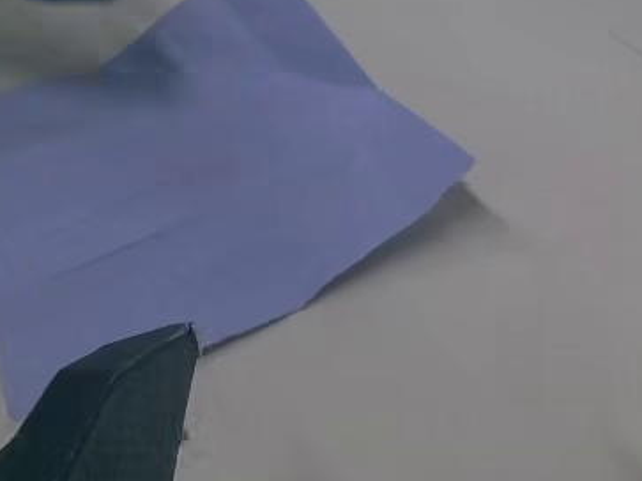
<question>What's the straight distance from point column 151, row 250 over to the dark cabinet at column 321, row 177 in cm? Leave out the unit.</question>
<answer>dark cabinet not found</answer>
<question>How far back from the lens is point column 41, row 161 in cm? Leave out the unit.</question>
<answer>22.8</answer>
<question>Is point column 540, row 278 more in the foreground than point column 202, row 92?</question>
<answer>yep</answer>
<question>How far from the camera would you say the sheet at column 186, row 198 is in cm? Leave out the unit.</question>
<answer>21.4</answer>
